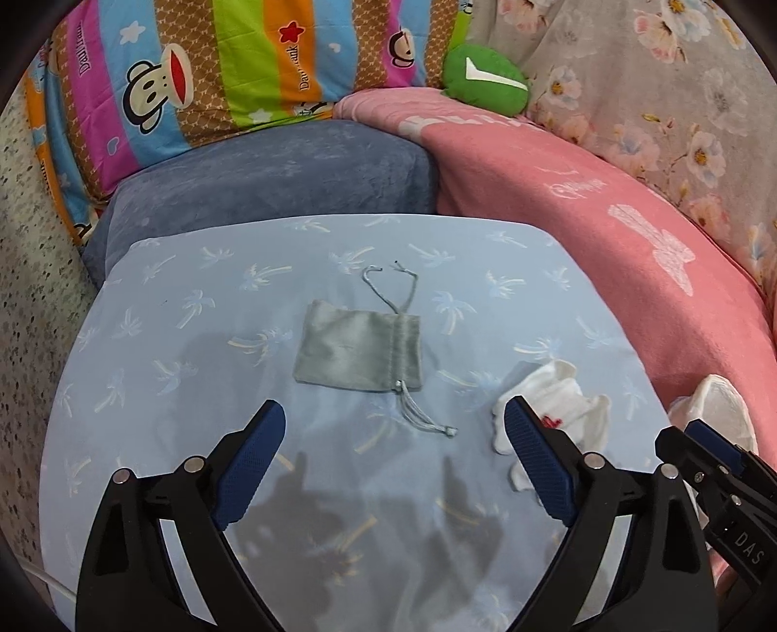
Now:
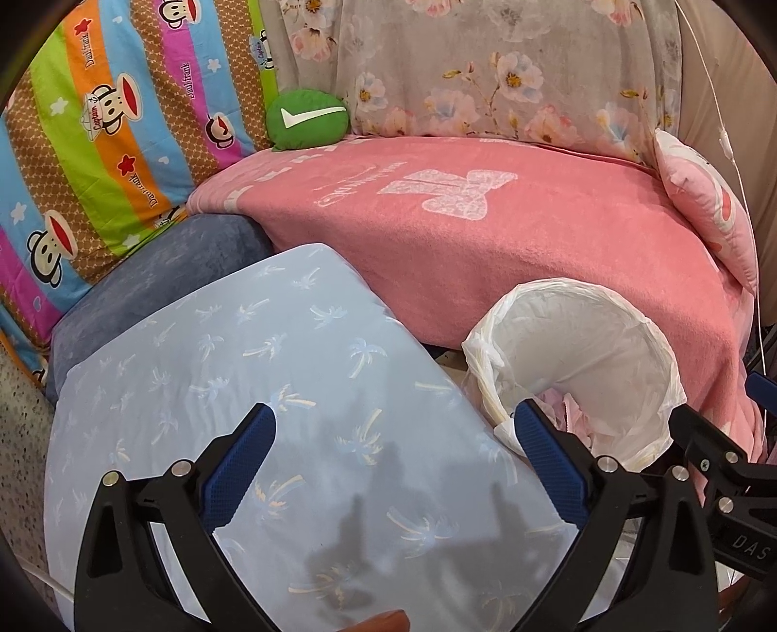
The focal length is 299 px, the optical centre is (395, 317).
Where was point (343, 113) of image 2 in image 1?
[525, 92]
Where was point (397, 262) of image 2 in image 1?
[613, 293]
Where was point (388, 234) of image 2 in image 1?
[621, 264]
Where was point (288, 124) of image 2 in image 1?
[469, 76]
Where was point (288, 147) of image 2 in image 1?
[459, 97]
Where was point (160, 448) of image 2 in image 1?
[378, 464]
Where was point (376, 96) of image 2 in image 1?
[569, 95]
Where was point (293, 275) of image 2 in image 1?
[539, 261]
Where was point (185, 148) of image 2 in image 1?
[361, 46]
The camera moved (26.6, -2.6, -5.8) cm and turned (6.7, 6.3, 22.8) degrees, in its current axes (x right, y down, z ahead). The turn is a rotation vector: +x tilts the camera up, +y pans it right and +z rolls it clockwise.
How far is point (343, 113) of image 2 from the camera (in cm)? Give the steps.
Same point in image 1: (525, 92)
Lens distortion: too large to triangulate
Estimated depth ≈ 102.4 cm
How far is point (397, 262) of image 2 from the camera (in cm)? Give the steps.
Same point in image 1: (613, 293)
Lens distortion: too large to triangulate
Estimated depth ≈ 48.5 cm
